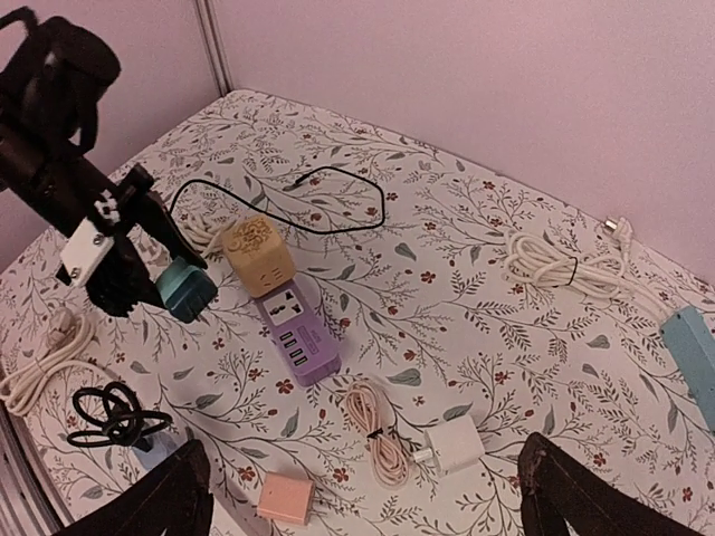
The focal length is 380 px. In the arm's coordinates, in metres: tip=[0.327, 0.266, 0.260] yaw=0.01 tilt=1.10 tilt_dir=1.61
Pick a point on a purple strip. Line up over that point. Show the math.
Purple strip: at (296, 333)
Spot straight below the gripper: (380, 503)
Gap right in the picture ~ -0.076 m
Gap up in the picture ~ 0.160 m
Picture right, in the arm's axes = (cos(yaw), sin(yaw)) = (cos(0.01), sin(0.01)) = (1.000, 0.010)
Picture up, in the arm's axes = (-sin(yaw), cos(yaw)) = (-0.010, 1.000)
Move = gap right * picture right + gap up * picture up = -0.076 * (1.000, 0.010) + 0.160 * (-0.010, 1.000) = (-0.078, 0.159) m
Goal = tip + move = (0.327, 0.266) + (-0.078, 0.159) = (0.249, 0.425) m
Length of the move = sqrt((-0.078)**2 + 0.159**2) = 0.177 m
Lined up before moving (within 0.02 m)? 0.177 >= 0.02, so no
